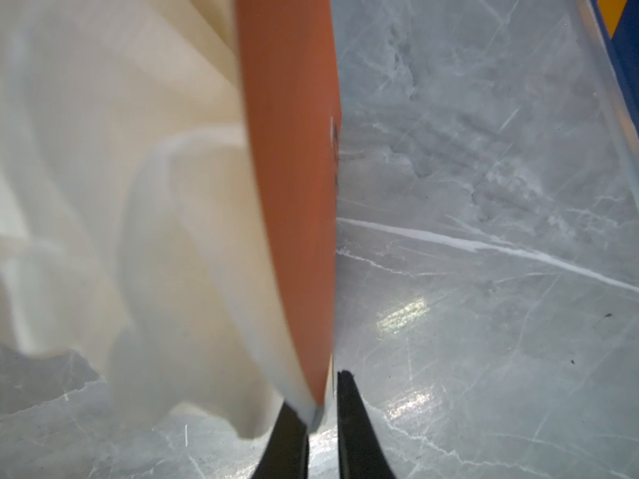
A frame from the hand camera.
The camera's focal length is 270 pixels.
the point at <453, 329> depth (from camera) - 5.9 in
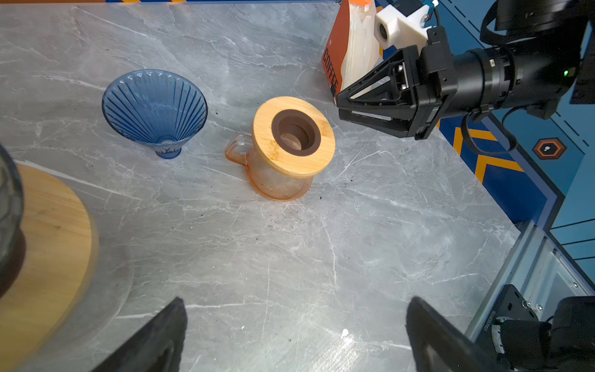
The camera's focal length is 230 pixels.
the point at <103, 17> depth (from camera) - 13.9 in
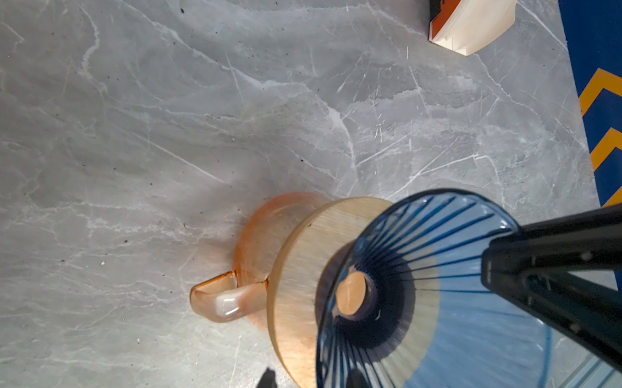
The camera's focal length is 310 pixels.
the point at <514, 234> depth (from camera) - 4.5 in
